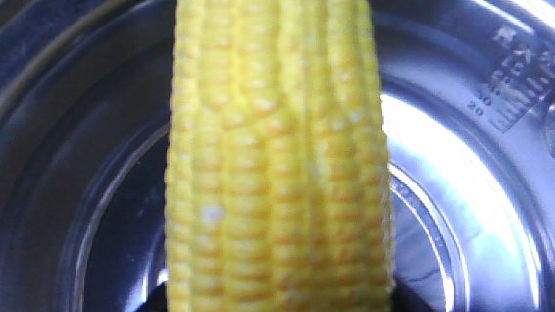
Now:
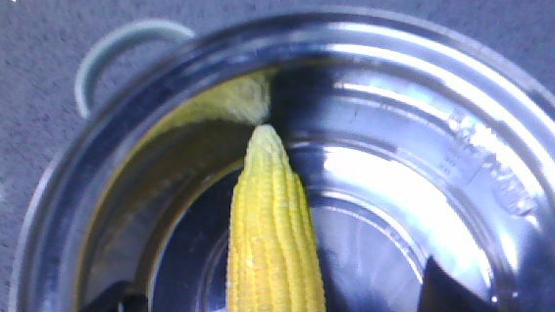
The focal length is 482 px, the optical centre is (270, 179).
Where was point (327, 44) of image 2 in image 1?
out of view
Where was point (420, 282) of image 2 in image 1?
[433, 256]
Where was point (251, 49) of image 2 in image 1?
out of view
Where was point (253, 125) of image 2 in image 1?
hidden
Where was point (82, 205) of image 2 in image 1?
out of view
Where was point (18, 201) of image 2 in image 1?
out of view
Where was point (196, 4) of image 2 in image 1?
out of view
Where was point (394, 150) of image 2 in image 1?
[408, 88]
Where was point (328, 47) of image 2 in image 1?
out of view
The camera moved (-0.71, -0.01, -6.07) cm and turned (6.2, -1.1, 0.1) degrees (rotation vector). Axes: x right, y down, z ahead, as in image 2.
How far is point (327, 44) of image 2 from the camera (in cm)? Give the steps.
Match in image 1: out of view, so can't triangulate
Estimated depth ≈ 21.7 cm
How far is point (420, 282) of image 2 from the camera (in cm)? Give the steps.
Match in image 1: (433, 256)
Lens distortion: small
With the camera's turn undone = (433, 256) rotated by (-6.2, 1.1, -0.1) degrees = (448, 311)
Disparity in y = 311 − 282 = 29 px
Pixels from centre = 311 − 179 = 132 px
Depth = (focal length × move down − pixels from centre × move ahead) / disparity = (482 × (-0.01) − 132 × (-6.07)) / 29 = (-4.82 − (-801.24)) / 29 = 796.42 / 29 = 27.5 cm
